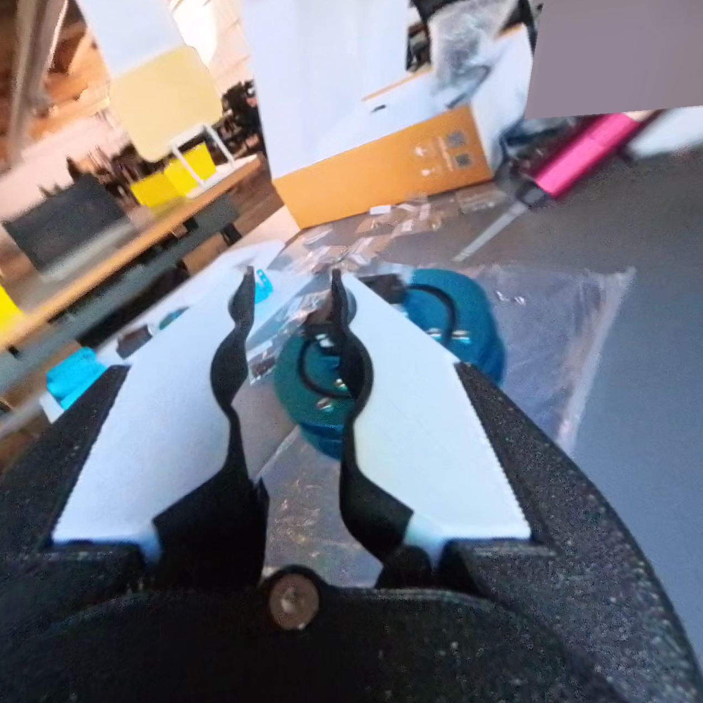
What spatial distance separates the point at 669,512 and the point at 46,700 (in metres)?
0.222

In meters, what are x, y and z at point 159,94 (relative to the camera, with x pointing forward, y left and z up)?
(1.162, 0.560, 0.752)

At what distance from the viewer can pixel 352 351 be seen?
0.105 m

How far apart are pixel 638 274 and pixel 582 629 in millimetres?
299

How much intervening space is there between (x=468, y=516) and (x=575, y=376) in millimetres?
221

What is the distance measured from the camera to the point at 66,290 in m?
1.098

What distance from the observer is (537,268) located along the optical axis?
1.136ft

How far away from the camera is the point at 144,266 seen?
1.290 m

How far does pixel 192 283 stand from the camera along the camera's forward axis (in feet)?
2.149

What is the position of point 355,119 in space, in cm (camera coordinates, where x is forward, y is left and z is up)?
(75.4, -0.4, 41.6)

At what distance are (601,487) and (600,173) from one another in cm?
31.1

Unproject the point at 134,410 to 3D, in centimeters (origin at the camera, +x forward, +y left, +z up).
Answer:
(7.9, 4.1, -1.0)

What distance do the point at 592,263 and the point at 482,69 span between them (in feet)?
1.343

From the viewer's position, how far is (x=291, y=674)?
4.8 cm

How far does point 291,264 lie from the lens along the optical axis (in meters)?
0.546

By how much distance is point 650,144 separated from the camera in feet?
0.558

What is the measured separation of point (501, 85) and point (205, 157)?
4.027 feet

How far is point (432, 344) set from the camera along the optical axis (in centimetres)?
10.3
